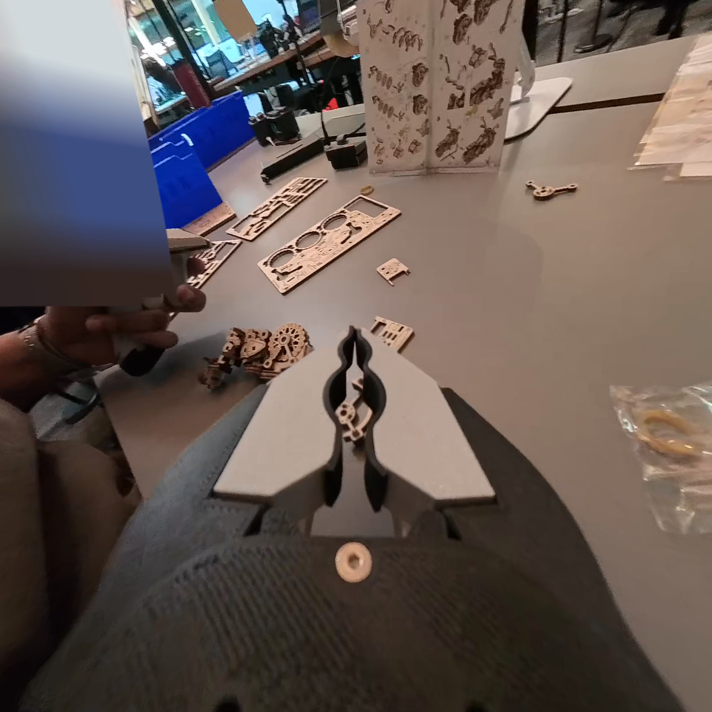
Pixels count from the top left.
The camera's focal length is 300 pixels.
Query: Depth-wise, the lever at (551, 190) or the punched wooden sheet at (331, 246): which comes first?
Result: The lever, it seems.
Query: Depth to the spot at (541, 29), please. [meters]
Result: Looks like 2.878 meters.
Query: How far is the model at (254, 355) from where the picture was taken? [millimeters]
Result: The model at (254, 355) sits about 235 millimeters away.
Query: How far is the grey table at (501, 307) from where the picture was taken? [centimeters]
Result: Roughly 21.5 centimeters from the viewpoint.
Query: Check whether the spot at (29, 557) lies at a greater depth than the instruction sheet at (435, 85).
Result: No.
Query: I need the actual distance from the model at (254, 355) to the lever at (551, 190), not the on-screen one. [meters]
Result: Roughly 0.299 meters.
